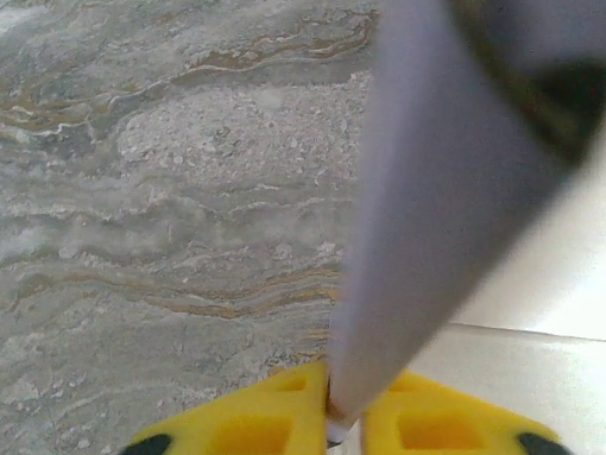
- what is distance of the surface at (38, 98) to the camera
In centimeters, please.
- That's 20.2 cm.
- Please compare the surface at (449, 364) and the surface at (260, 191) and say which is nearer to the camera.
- That would be the surface at (449, 364).
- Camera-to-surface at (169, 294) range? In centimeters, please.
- Maybe 15.9 cm.
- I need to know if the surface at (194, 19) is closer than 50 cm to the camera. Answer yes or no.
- Yes.
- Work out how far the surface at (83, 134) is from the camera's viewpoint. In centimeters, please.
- 19.2 cm from the camera.
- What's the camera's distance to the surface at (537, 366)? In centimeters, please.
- 14.2 cm or so.
